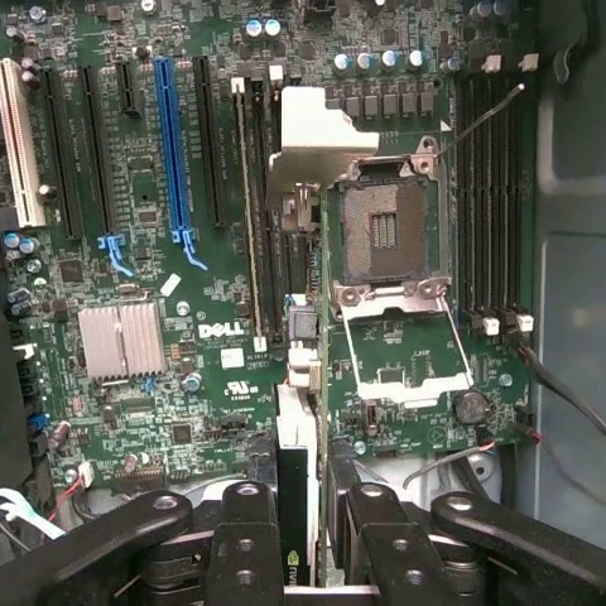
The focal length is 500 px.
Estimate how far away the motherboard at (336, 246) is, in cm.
28.9
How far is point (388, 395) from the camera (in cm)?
25.6
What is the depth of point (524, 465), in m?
0.327
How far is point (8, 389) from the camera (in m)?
0.259
